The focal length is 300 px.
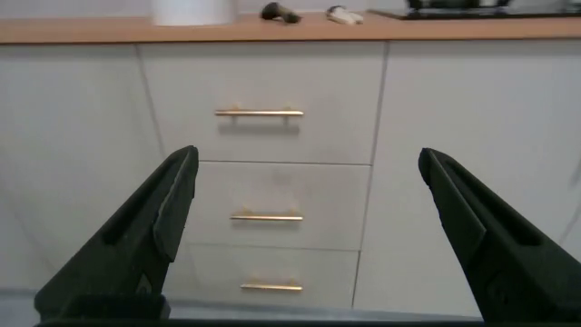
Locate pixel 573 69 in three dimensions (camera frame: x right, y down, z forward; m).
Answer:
(0.406, -0.132, 0.419)

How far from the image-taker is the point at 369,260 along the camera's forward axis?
67.8 centimetres

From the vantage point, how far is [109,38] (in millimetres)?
457

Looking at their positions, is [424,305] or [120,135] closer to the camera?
[120,135]

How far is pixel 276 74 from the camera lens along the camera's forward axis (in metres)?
0.465

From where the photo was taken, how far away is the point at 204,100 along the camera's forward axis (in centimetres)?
50.2

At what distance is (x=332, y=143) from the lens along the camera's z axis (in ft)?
1.719

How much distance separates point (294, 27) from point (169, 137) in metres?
0.301

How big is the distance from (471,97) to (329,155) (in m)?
0.242

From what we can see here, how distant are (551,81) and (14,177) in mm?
1031

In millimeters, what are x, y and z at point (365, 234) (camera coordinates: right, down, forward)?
(165, 156, 635)

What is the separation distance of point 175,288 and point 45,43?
661 millimetres

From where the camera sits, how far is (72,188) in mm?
653

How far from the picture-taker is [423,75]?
445 mm

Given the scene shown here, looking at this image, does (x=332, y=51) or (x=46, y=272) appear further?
(x=46, y=272)

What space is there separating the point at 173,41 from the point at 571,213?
2.539 feet

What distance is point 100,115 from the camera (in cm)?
54.1

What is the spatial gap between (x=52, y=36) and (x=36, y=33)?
25 mm

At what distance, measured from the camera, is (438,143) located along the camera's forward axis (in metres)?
0.503

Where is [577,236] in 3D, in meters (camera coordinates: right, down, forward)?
(0.582, 0.150, 0.591)
